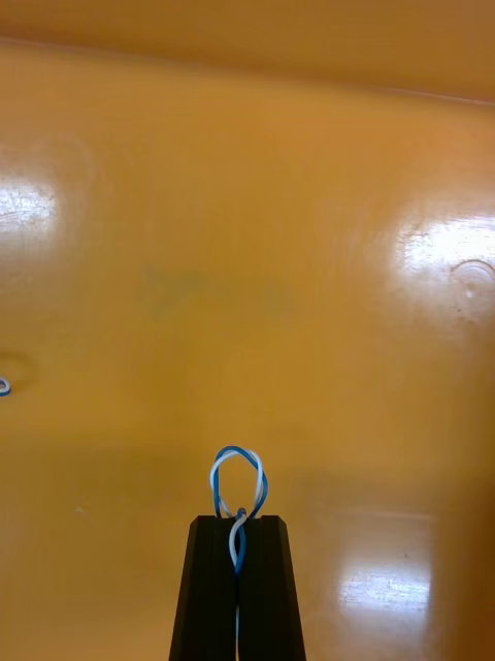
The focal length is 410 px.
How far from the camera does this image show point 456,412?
134 millimetres

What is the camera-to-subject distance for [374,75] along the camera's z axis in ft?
0.38

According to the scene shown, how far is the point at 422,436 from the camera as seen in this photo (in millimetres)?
135

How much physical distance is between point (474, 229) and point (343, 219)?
0.04 metres

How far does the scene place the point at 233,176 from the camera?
12.2cm

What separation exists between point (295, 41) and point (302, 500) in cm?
13.8

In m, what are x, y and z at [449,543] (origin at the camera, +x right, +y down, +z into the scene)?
(0.074, 0.075, 0.141)

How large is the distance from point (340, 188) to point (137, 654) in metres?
0.17

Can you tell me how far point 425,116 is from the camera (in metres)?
0.12

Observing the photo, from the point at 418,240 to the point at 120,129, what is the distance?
9.6 cm

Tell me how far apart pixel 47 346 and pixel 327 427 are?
93 millimetres

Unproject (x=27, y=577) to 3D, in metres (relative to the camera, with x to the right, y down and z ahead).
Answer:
(-0.073, 0.086, 0.139)

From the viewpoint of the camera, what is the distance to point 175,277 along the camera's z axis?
0.412ft

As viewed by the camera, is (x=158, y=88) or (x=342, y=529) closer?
(x=158, y=88)

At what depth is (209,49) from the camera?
113 mm

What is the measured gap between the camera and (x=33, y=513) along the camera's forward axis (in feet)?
0.45

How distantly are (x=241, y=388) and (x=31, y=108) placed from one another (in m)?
0.10

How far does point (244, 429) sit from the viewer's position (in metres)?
0.13

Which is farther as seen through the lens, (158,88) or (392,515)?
(392,515)

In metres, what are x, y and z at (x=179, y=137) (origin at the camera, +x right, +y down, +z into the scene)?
(-0.017, -0.057, 0.120)
